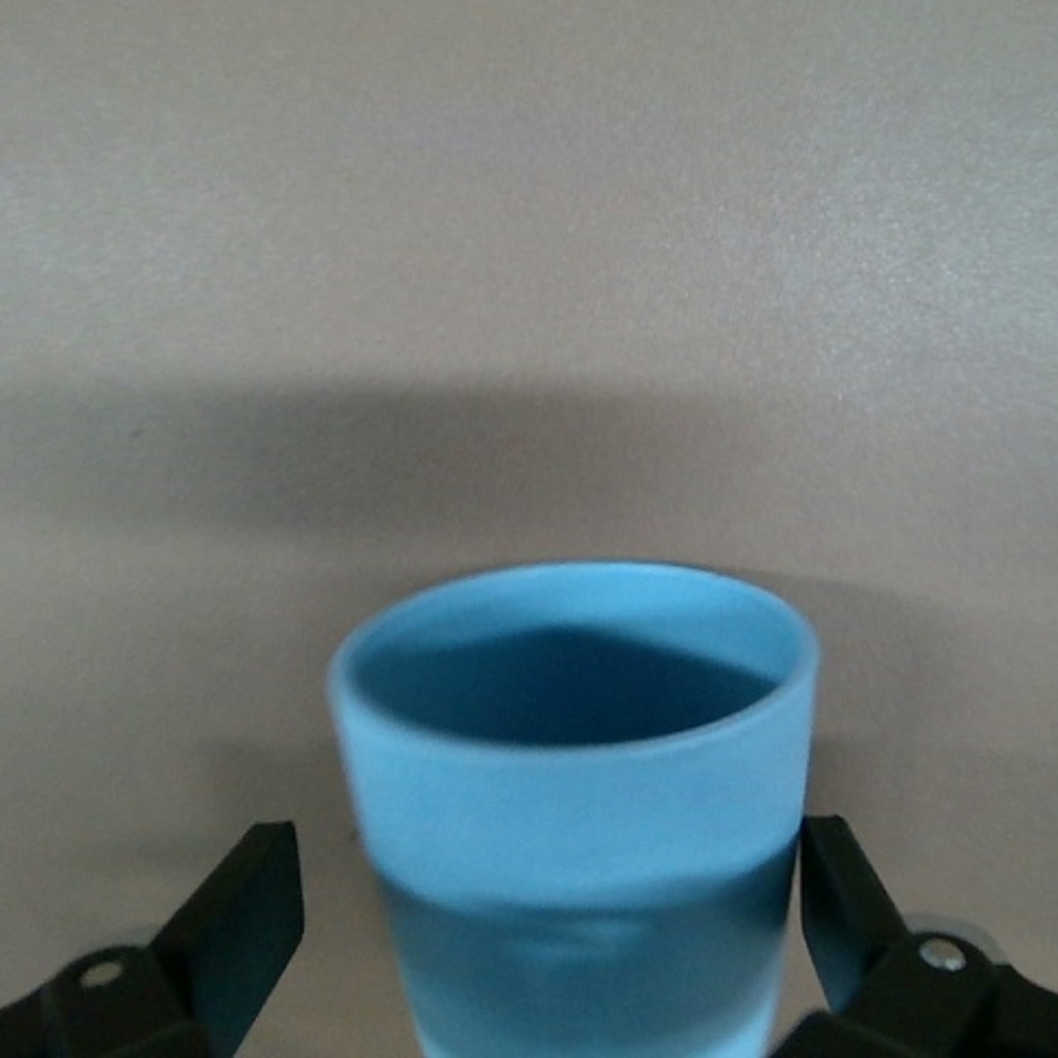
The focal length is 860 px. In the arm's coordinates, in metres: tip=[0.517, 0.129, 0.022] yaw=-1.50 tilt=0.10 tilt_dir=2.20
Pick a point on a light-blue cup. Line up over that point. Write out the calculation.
Light-blue cup: at (583, 891)
Spot straight below the gripper: (553, 842)
Offset right in the image ≈ 0.010 m
Offset up in the image ≈ 0.018 m (measured parallel to the ground, though from here the point appears below the landing spot)
Image right, in the arm's axes = (cos(yaw), sin(yaw)) = (cos(-1.50), sin(-1.50)) = (0.071, -0.997)
Image up, in the arm's axes = (-sin(yaw), cos(yaw)) = (0.997, 0.071)
Move = offset right × image right + offset up × image up = 0.010 × (0.071, -0.997) + 0.018 × (0.997, 0.071) = (0.019, -0.009) m
Target = tip + move = (0.517, 0.129) + (0.019, -0.009) = (0.536, 0.120) m
Length of the move = √(0.019² + (-0.009)²) = 0.021 m
Lined up to begin with (within 0.02 m)? 0.021 ≥ 0.02, so no
